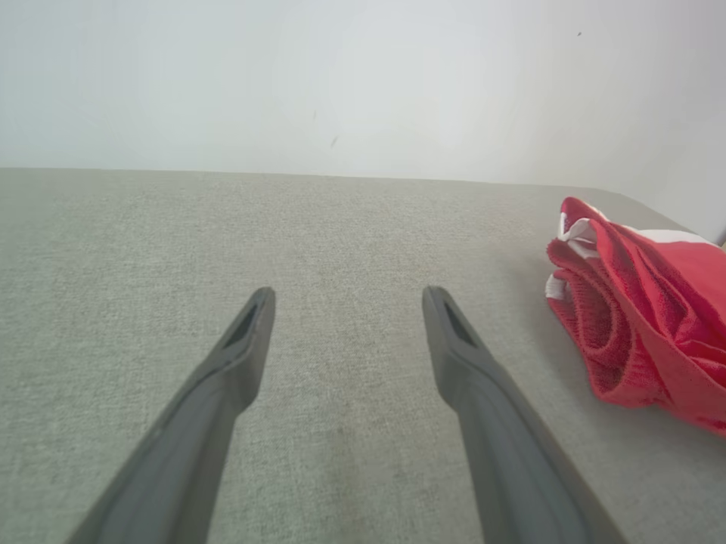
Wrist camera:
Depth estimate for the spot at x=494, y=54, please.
Its depth is about 57.3 centimeters.
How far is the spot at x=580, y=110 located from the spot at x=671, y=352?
Around 64.6 centimeters.
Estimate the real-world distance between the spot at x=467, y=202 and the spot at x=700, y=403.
About 26.9 centimeters, straight-line.
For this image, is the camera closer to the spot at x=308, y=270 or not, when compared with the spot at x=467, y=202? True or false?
true
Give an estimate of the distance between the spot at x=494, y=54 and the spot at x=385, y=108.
My estimate is 18.9 centimeters.
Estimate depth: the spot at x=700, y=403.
The spot at x=700, y=403 sits about 17.9 centimeters away.
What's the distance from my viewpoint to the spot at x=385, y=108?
Around 56.4 centimeters.
